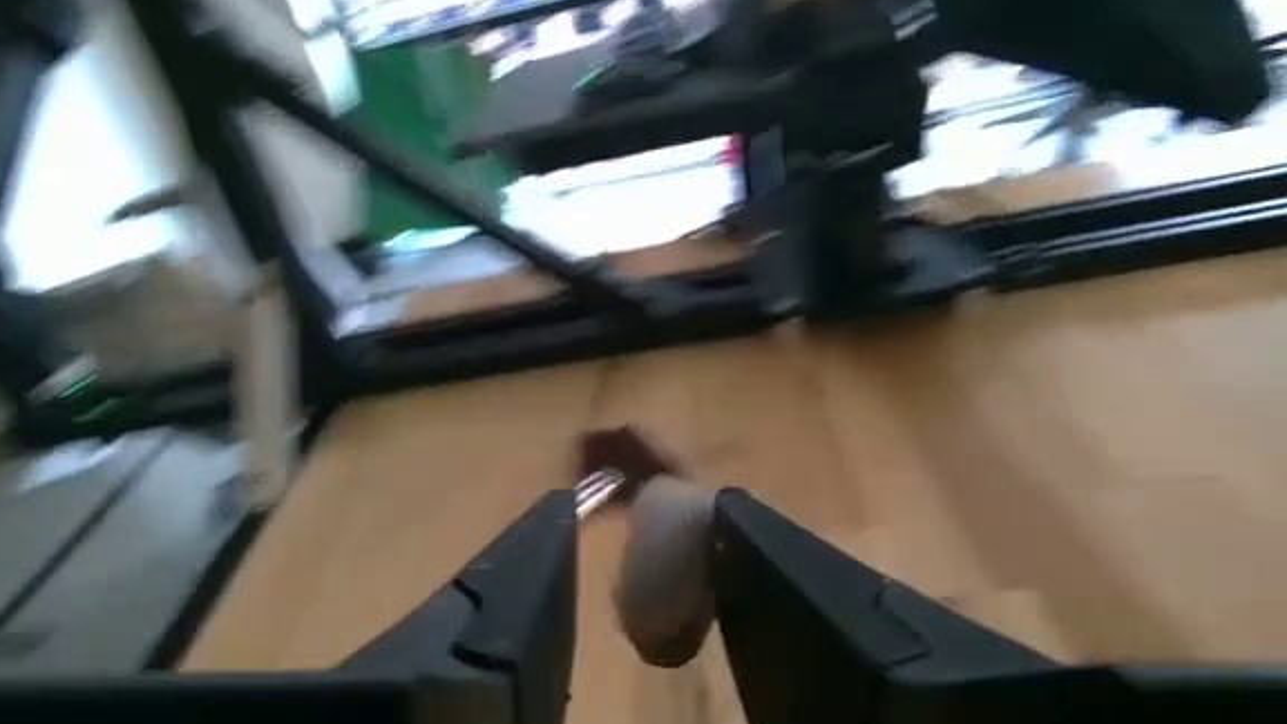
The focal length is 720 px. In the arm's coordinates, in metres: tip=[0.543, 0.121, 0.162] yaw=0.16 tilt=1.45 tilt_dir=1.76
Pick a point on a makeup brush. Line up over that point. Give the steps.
Makeup brush: at (664, 595)
Spot straight below the gripper: (668, 553)
Error right in the picture ≈ -0.002 m
Error up in the picture ≈ -0.006 m
Picture right, in the arm's axes = (cos(yaw), sin(yaw)) = (cos(0.16), sin(0.16)) = (0.987, 0.159)
Picture up, in the arm's axes = (-sin(yaw), cos(yaw)) = (-0.159, 0.987)
Move = error right * picture right + error up * picture up = -0.002 * (0.987, 0.159) + (-0.006) * (-0.159, 0.987) = (-0.001, -0.006) m
Target = tip + move = (0.543, 0.121) + (-0.001, -0.006) = (0.542, 0.115) m
Distance to move = sqrt((-0.001)^2 + (-0.006)^2) = 0.006 m
Lined up already (within 0.02 m)? 0.006 < 0.02, so yes
